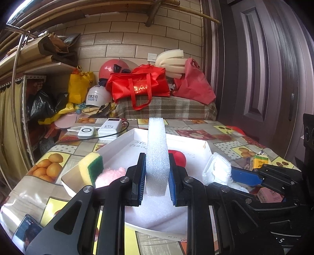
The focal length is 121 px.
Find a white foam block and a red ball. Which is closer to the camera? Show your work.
White foam block: pixel (157, 155), depth ≈ 10.6 cm
Red ball: pixel (177, 156), depth ≈ 24.5 cm
Comparison: 10.6 < 24.5
Answer: white foam block
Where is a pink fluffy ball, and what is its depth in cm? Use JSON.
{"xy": [110, 174], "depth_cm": 17.2}
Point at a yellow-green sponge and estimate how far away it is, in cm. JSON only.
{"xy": [91, 170], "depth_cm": 16.5}
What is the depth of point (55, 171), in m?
0.191
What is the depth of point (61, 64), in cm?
49.4
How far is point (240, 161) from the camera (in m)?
0.315
